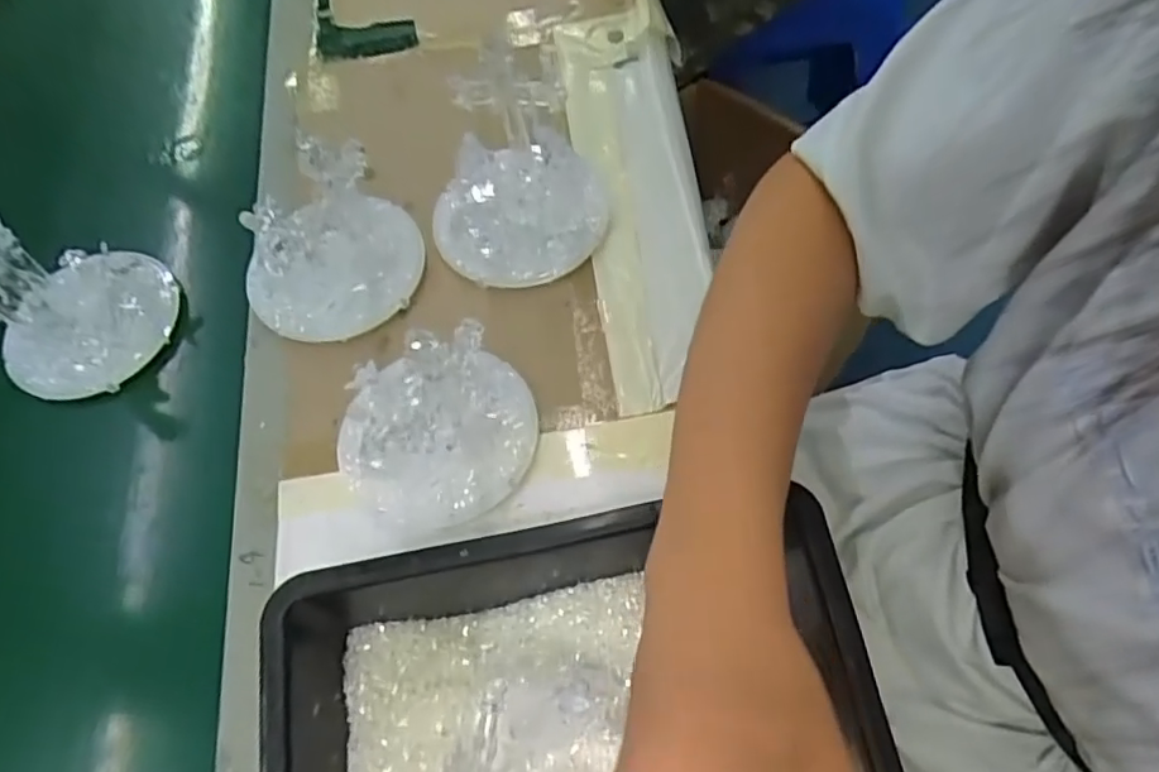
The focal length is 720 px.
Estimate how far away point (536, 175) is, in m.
0.446
